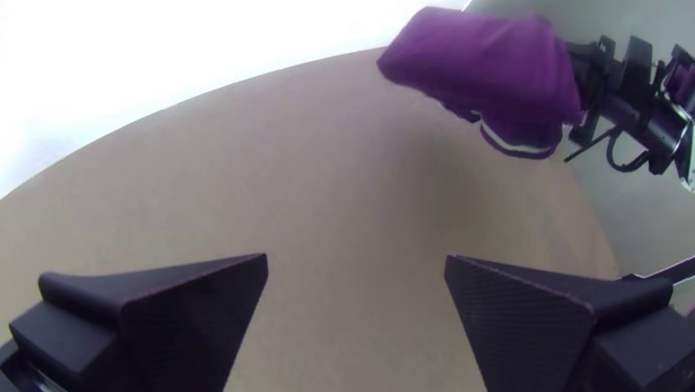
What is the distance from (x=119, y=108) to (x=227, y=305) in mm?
671

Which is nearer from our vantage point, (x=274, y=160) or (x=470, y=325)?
(x=470, y=325)

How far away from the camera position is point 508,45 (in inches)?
8.74

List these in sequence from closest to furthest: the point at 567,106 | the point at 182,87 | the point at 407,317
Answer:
the point at 567,106, the point at 407,317, the point at 182,87

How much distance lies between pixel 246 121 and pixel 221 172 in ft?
0.260

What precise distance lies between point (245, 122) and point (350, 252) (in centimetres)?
20.7

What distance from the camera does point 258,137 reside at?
0.366 m

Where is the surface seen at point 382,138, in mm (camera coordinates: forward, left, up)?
(433, -51, 82)

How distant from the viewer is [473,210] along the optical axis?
44.2cm

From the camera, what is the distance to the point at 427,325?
344 mm

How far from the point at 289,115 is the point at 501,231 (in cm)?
36.9

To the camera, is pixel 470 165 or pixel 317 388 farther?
pixel 470 165

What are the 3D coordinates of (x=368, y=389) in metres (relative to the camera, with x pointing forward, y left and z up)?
(0.290, -0.022, -0.216)

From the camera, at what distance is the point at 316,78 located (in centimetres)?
43.6

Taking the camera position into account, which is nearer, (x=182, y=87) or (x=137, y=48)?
(x=137, y=48)

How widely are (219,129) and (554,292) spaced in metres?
0.376

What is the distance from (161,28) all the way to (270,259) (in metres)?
0.476

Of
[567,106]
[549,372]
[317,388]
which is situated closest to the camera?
[549,372]

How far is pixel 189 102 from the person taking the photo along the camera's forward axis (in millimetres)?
349

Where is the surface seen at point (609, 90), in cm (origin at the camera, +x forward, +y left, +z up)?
(20.7, -26.2, 10.2)

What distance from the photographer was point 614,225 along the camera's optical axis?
135.3 cm

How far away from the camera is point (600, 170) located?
4.392 feet

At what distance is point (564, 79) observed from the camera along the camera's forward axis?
8.09 inches
